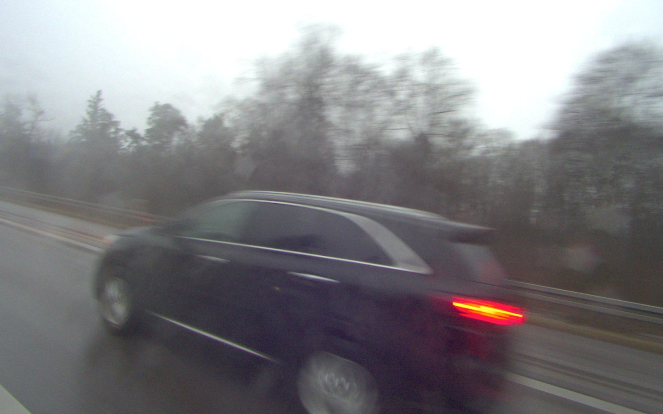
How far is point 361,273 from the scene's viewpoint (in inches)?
106

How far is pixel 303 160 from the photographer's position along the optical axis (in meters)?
22.1

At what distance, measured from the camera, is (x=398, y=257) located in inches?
138

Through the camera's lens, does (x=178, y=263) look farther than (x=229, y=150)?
No

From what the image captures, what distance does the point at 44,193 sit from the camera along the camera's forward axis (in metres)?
30.0

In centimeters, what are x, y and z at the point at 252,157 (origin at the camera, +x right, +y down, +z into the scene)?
(-505, -303, 2304)

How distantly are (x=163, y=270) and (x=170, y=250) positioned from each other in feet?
0.64

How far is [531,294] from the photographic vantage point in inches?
79.9

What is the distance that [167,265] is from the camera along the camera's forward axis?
11.7ft

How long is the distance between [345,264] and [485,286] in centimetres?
117

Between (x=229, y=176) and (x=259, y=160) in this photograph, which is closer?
(x=229, y=176)

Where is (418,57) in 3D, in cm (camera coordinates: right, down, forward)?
(31, -51, 130)

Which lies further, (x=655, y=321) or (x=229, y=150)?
(x=229, y=150)

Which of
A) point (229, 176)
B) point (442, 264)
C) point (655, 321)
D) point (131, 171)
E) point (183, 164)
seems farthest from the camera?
point (131, 171)

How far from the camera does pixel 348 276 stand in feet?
8.74

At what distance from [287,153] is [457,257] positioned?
72.3 ft

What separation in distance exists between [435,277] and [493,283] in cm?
36

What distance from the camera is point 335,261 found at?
104 inches

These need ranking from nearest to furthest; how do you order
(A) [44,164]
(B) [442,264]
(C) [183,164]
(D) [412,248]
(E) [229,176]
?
(B) [442,264] < (D) [412,248] < (E) [229,176] < (C) [183,164] < (A) [44,164]

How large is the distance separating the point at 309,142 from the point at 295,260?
71.8 feet

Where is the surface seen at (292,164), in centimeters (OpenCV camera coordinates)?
(-262, -279, 2465)

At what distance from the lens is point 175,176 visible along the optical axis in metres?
21.0

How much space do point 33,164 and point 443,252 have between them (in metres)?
37.8
